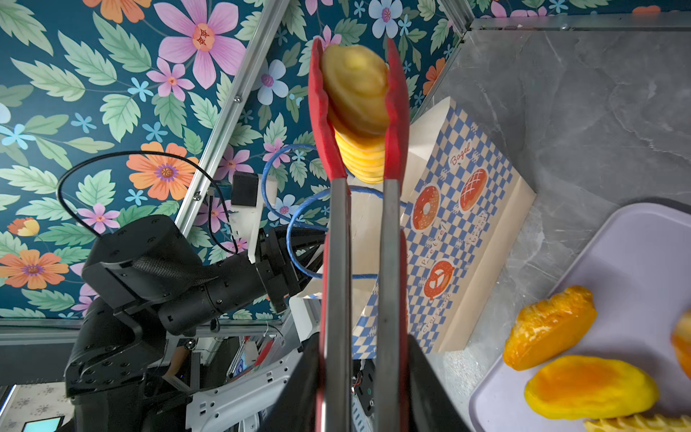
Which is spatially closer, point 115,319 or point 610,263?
point 115,319

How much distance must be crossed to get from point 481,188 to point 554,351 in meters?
0.220

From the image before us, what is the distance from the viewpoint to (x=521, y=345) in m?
0.315

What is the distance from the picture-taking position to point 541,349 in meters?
0.305

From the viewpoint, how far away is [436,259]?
29.9cm

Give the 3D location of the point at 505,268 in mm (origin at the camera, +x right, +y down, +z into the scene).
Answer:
(237, 93, 401)

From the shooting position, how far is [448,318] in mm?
355

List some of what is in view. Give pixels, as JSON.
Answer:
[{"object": "held loaf", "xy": [359, 104]}]

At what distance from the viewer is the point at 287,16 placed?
463 mm

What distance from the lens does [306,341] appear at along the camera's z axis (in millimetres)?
564

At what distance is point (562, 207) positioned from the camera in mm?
368

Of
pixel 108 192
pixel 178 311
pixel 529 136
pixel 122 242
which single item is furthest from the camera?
pixel 108 192

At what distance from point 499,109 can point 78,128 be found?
0.751 metres

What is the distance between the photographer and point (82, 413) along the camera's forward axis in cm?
23.7

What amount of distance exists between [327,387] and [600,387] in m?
0.367

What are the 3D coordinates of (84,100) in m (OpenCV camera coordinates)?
(-0.450, -0.164, 0.392)

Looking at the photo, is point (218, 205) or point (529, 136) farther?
point (218, 205)

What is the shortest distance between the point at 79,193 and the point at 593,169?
0.861m
